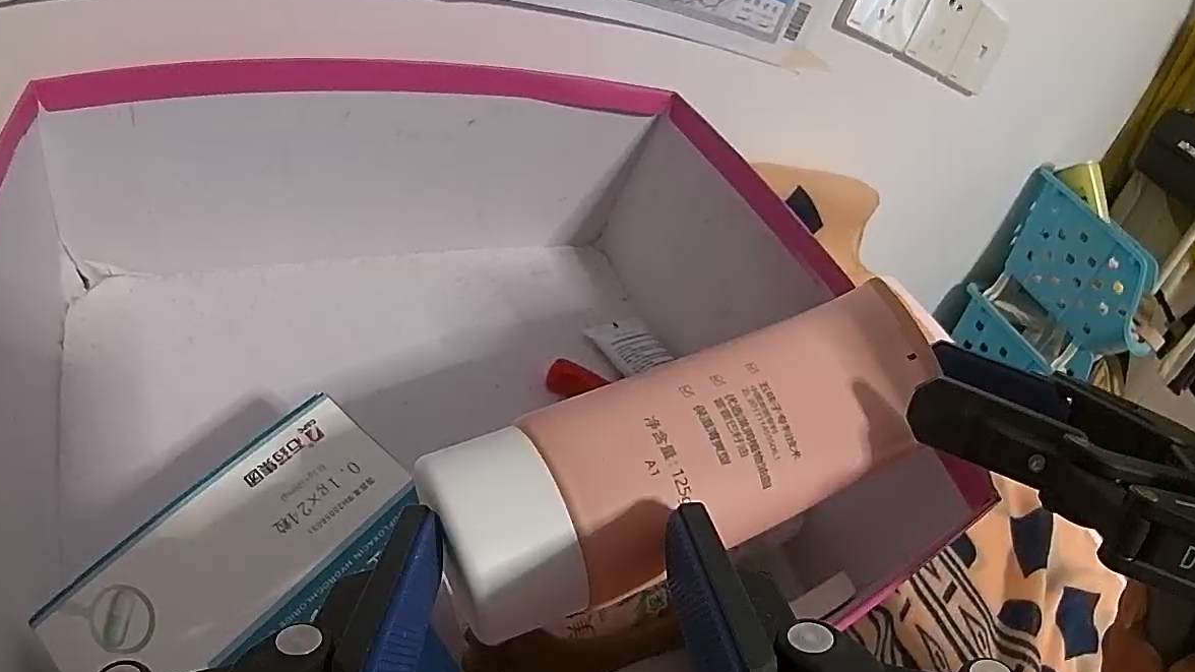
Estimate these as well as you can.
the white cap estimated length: 4 cm
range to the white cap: 11 cm
